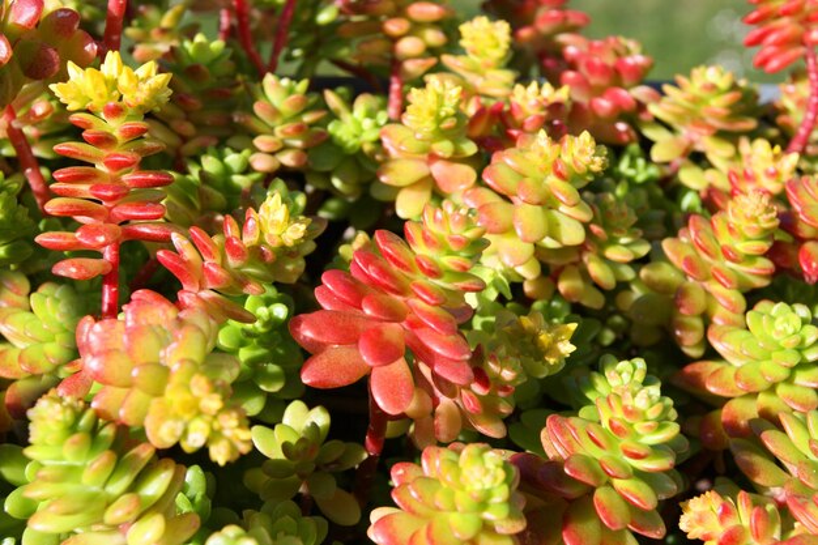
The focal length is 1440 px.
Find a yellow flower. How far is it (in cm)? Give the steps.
Location: (114, 86)
Edges: (51, 86), (167, 84)
Apparent size = sqrt((167 - 51)**2 + (86 - 84)**2) = 116 px
True size ~ 2.5 cm
Depth = focal length * true size / apparent size = 1440 * 2.5 / 116 = 31.0 cm
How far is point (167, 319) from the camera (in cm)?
28.1
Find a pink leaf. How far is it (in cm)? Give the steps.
Location: (335, 367)
Edges: (301, 375), (365, 362)
Apparent size = sqrt((365 - 301)**2 + (375 - 362)**2) = 65 px
True size ~ 1.4 cm
Depth = focal length * true size / apparent size = 1440 * 1.4 / 65 = 31.0 cm
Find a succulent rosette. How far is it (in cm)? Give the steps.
Location: (397, 310)
Edges: (327, 386), (476, 224)
Apparent size = sqrt((476 - 327)**2 + (386 - 224)**2) = 220 px
True size ~ 4.7 cm
Depth = focal length * true size / apparent size = 1440 * 4.7 / 220 = 30.8 cm
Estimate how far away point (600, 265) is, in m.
0.370
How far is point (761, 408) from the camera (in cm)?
35.0
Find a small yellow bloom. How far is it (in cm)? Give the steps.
Location: (434, 106)
Edges: (409, 127), (459, 86)
Apparent size = sqrt((459 - 409)**2 + (127 - 86)**2) = 65 px
True size ~ 1.6 cm
Depth = focal length * true size / apparent size = 1440 * 1.6 / 65 = 35.4 cm
